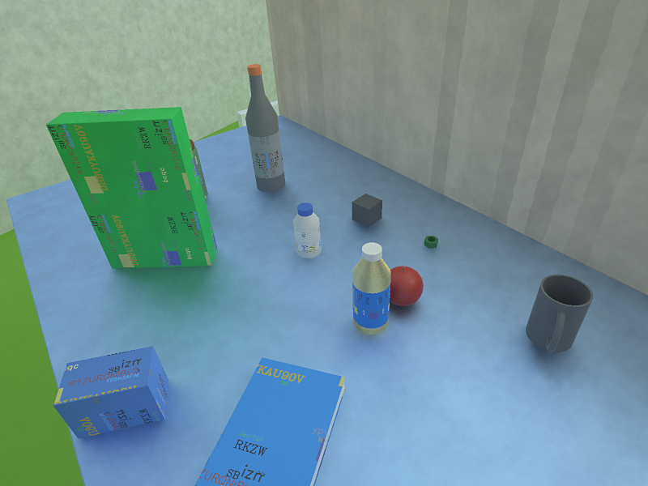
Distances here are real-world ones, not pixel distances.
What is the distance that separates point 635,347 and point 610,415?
0.15 meters

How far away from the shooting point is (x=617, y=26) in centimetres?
63.0

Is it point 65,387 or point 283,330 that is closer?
point 65,387

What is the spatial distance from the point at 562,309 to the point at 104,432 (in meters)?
0.67

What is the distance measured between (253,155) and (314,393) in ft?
2.11

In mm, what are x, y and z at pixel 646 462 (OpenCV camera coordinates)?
(396, 269, 527)

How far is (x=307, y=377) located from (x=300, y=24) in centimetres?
103.3

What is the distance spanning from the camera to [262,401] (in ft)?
1.95

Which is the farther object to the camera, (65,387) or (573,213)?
(573,213)

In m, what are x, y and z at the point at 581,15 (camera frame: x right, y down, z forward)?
(0.397, -0.349, 0.661)

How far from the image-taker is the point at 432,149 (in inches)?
40.19

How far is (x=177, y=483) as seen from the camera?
537 millimetres

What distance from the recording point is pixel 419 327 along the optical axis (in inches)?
28.25

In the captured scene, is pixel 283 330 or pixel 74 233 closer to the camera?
pixel 283 330

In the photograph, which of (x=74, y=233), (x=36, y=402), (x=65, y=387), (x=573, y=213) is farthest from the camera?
(x=36, y=402)

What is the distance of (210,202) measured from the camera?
108.0 centimetres

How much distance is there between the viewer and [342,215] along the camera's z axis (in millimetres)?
1000

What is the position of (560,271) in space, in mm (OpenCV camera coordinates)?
(444, 54, 808)

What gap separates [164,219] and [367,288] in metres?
0.42

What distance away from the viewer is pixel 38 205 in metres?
1.12

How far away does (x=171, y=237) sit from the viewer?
83.7cm

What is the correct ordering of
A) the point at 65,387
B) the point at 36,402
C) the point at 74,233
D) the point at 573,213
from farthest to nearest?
the point at 36,402 > the point at 74,233 > the point at 573,213 > the point at 65,387

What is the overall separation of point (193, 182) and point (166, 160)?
0.211 ft
